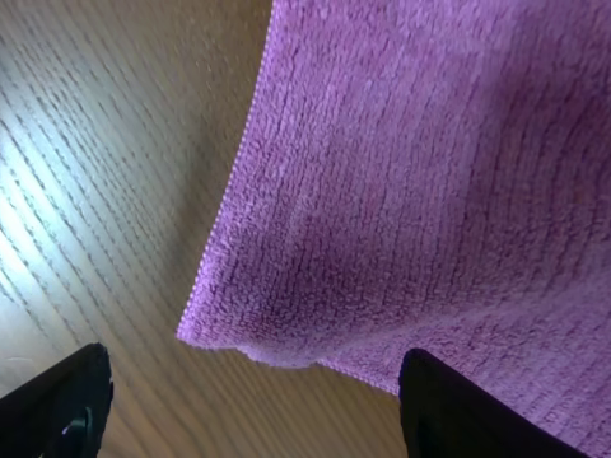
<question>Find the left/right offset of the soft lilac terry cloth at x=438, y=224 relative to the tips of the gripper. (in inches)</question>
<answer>2.8 inches to the right</answer>
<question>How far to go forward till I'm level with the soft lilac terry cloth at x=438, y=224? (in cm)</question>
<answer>about 7.4 centimetres</answer>
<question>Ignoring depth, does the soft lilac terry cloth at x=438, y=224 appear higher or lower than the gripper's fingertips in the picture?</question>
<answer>higher</answer>
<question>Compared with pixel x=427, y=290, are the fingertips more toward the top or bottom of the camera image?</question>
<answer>bottom</answer>
